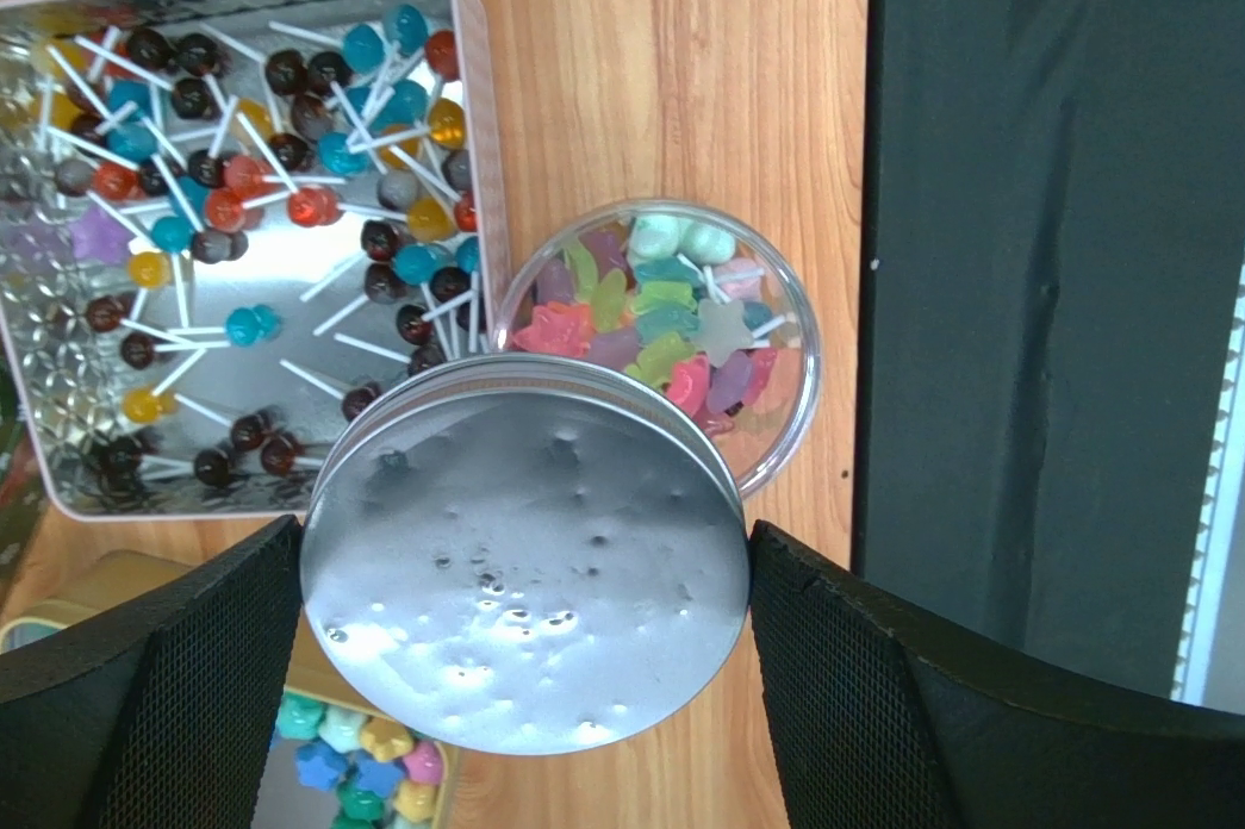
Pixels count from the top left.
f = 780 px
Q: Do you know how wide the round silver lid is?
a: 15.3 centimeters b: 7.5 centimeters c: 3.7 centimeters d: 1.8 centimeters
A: b
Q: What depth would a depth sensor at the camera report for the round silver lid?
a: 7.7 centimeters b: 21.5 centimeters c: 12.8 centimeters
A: c
